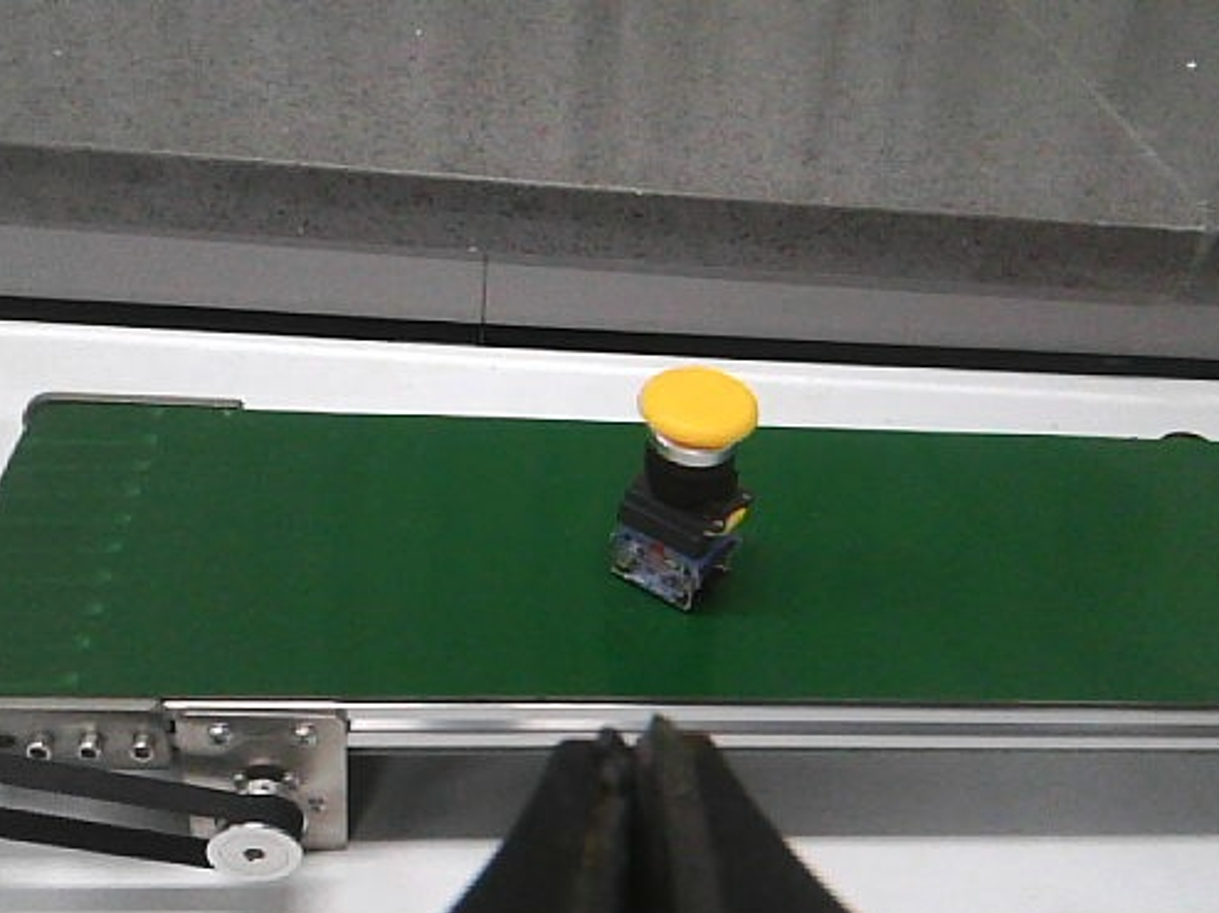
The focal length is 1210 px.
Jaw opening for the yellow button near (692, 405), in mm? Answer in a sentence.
The span of the yellow button near (692, 405) from edge to edge is 36 millimetres.

